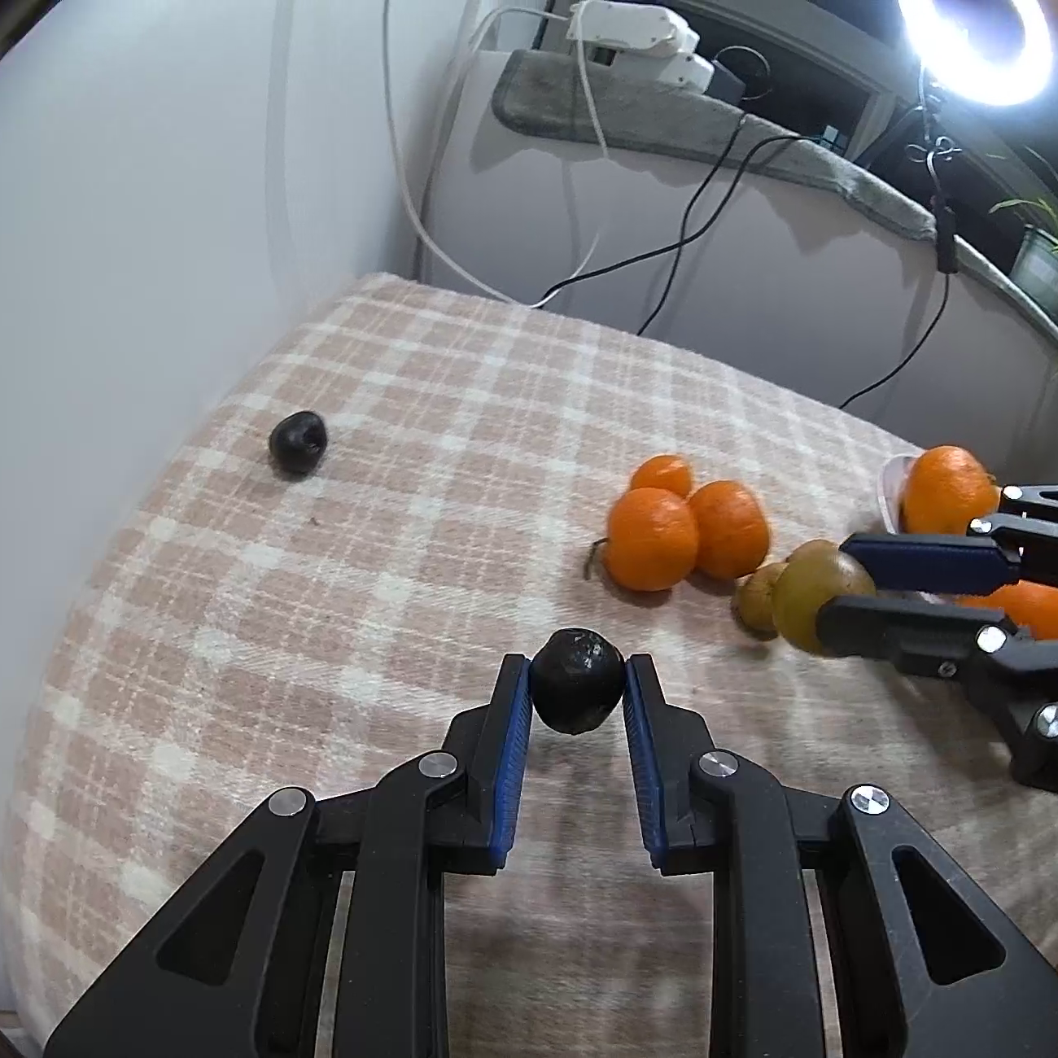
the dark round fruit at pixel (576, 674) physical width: 0.9 in.
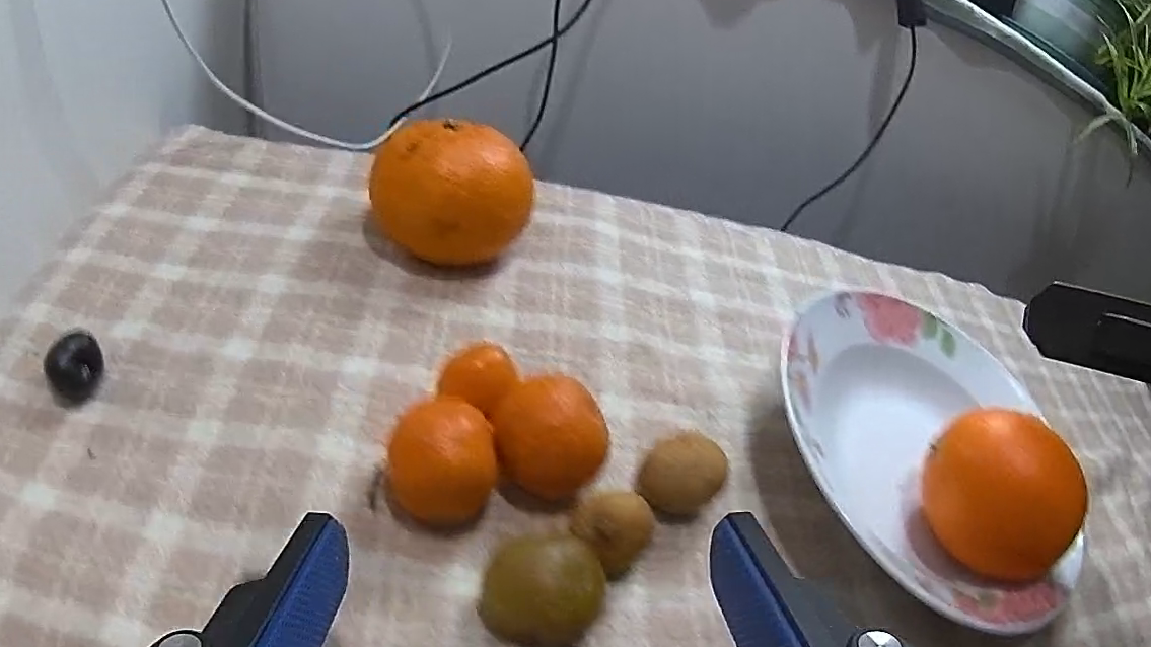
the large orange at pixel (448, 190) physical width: 2.8 in.
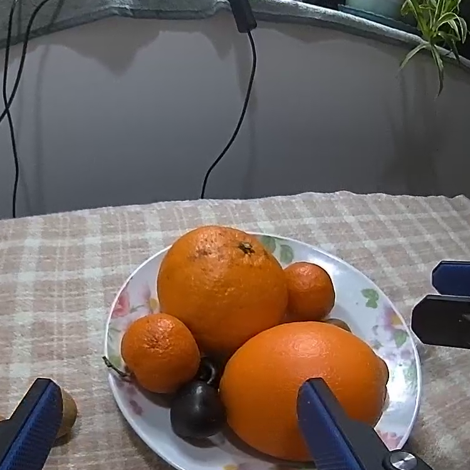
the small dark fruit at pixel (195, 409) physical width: 0.9 in.
